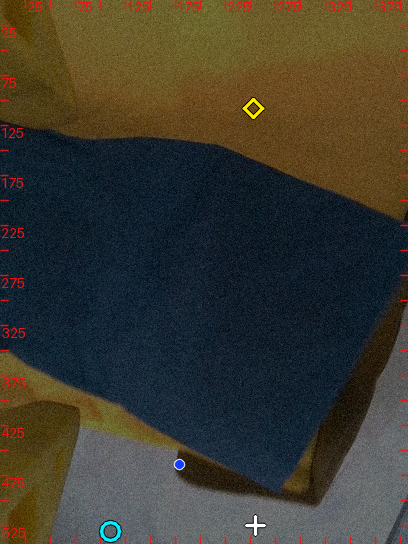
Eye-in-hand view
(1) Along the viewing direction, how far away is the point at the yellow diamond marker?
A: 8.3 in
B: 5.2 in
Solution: B: 5.2 in
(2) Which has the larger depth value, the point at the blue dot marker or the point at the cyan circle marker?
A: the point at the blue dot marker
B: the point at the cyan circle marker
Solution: B: the point at the cyan circle marker
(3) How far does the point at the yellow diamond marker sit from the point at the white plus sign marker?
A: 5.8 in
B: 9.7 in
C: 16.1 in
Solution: B: 9.7 in
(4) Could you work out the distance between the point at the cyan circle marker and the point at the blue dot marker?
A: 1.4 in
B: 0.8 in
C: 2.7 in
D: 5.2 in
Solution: D: 5.2 in
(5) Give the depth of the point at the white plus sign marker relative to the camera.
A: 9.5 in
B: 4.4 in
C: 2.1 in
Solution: A: 9.5 in
